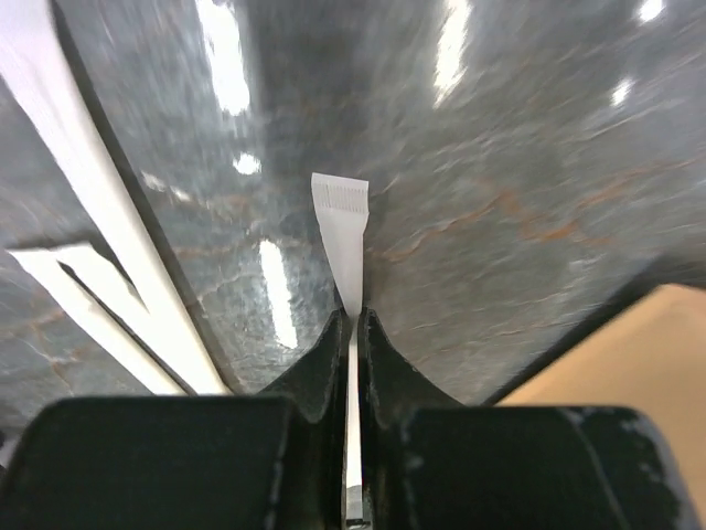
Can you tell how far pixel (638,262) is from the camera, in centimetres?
approximately 15 centimetres
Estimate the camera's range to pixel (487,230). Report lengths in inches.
approximately 5 inches
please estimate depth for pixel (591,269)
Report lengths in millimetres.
approximately 151 millimetres
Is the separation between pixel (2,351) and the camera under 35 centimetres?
yes
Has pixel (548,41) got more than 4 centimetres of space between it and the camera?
yes
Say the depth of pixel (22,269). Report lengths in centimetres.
approximately 13 centimetres
